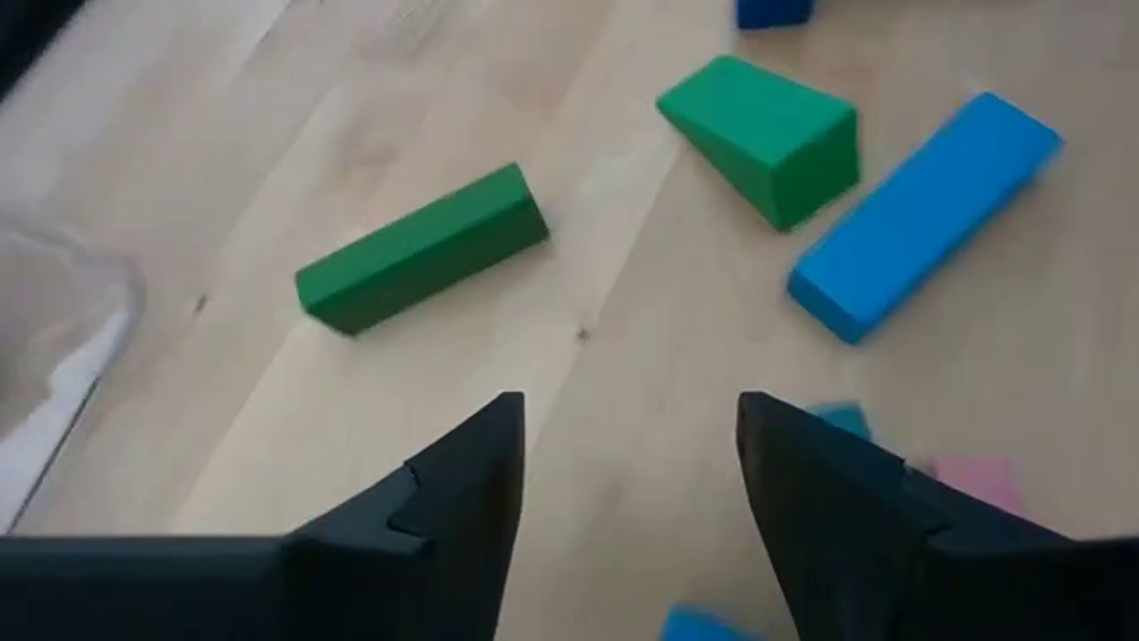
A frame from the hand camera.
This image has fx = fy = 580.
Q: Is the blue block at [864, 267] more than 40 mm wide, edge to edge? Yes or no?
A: No.
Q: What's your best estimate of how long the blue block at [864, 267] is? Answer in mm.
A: About 78 mm.
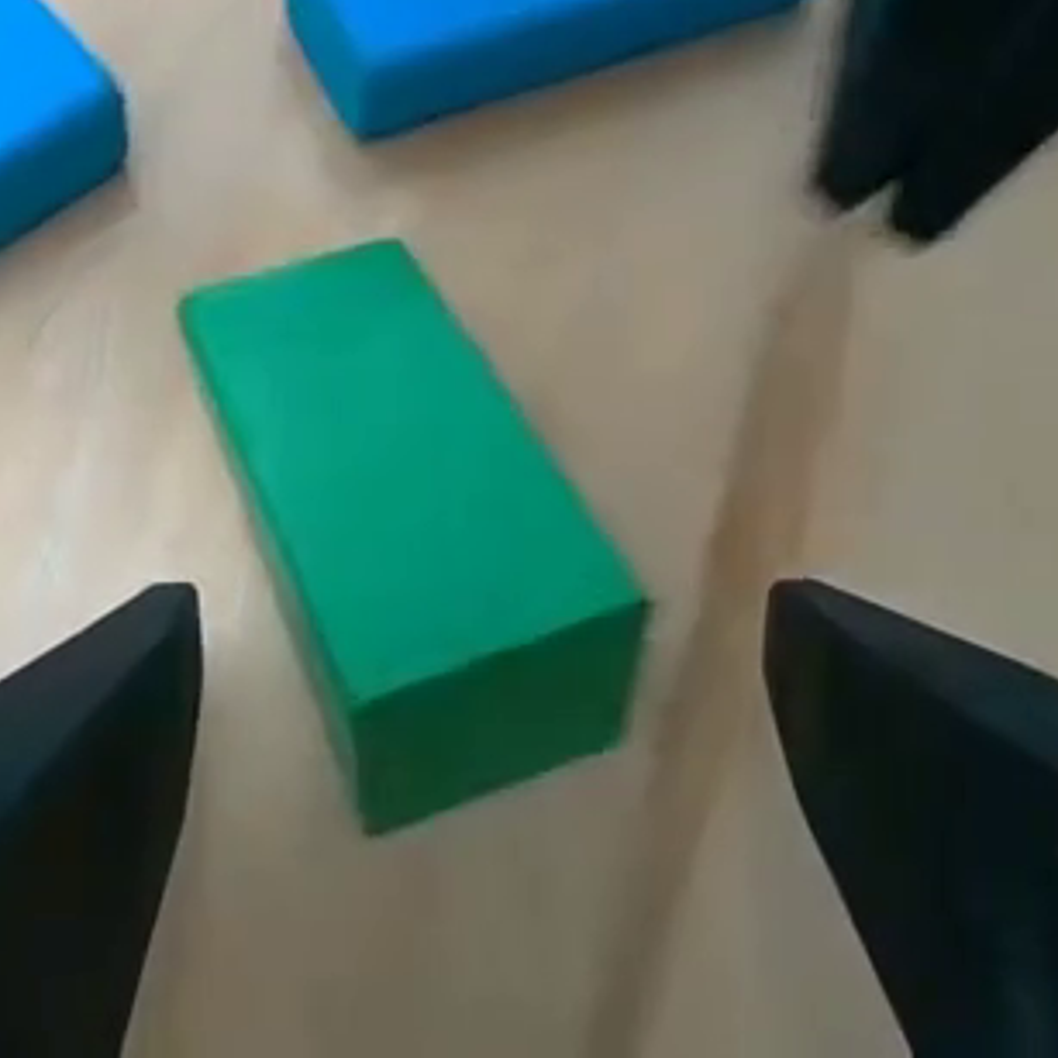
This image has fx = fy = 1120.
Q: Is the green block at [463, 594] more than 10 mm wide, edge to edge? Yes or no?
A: Yes.
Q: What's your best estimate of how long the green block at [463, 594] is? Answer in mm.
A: About 61 mm.
